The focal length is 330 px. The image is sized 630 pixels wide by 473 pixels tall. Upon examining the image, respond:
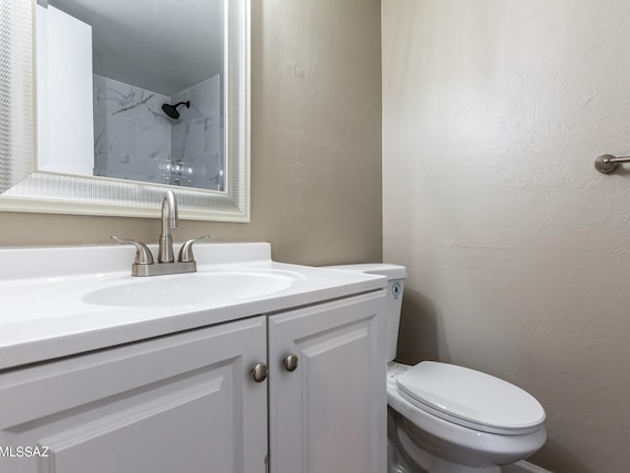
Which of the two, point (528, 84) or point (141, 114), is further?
point (528, 84)

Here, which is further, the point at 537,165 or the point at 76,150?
the point at 537,165

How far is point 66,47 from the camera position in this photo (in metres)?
0.75

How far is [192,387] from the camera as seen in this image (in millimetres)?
445

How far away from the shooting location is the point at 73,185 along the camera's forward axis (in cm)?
74

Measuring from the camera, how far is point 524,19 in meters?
1.18

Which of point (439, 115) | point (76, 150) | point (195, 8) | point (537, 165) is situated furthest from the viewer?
point (439, 115)

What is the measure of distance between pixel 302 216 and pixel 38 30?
847 mm

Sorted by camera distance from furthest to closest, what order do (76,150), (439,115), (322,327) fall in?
(439,115) → (76,150) → (322,327)

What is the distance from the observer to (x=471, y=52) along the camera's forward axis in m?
1.30

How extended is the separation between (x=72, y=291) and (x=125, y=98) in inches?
20.9

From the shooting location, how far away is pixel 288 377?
0.56 meters

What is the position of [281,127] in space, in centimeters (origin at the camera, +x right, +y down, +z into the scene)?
(-12, -38, 116)

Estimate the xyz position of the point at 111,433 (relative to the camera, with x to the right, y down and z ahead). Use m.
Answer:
(-0.24, 0.23, 0.38)

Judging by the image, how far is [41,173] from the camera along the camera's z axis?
27.5 inches

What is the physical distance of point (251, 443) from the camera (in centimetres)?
50

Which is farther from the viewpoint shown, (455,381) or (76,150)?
(455,381)

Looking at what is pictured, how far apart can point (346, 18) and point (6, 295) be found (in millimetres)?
1495

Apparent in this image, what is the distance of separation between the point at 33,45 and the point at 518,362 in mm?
1658

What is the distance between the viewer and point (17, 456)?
12.5 inches

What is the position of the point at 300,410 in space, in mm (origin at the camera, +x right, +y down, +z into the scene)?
(-26, 308, 583)

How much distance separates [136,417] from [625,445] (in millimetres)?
1362

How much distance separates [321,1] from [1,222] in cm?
130
